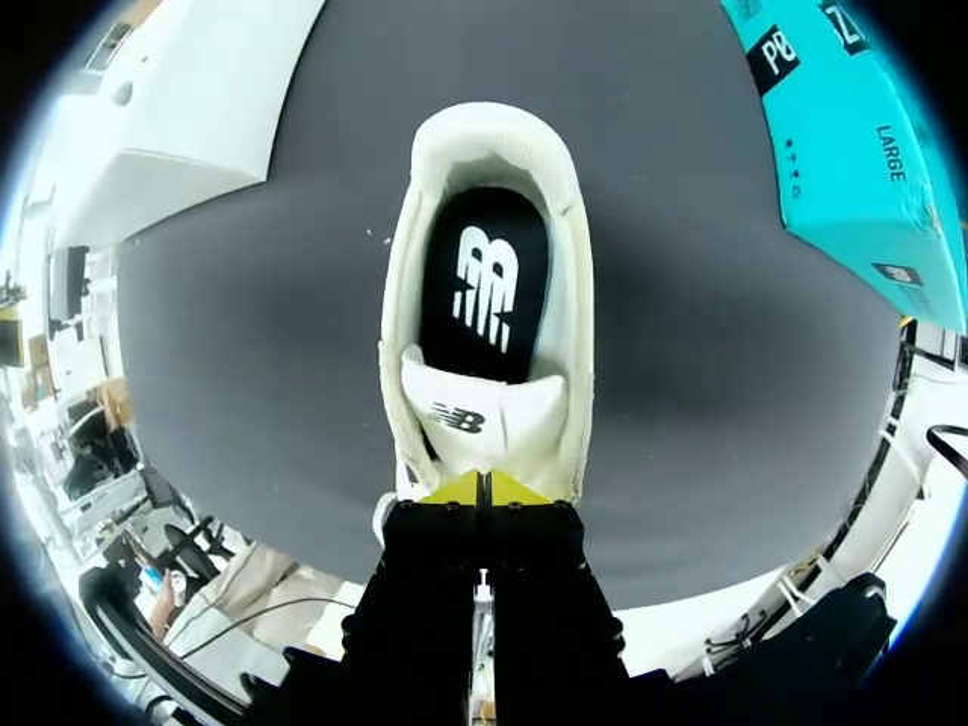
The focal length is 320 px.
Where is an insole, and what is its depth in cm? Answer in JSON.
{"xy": [486, 268], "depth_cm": 14.9}
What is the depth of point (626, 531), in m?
0.22
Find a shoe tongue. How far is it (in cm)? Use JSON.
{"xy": [486, 424], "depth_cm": 9.6}
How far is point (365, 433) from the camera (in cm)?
21.9
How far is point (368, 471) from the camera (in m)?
0.23
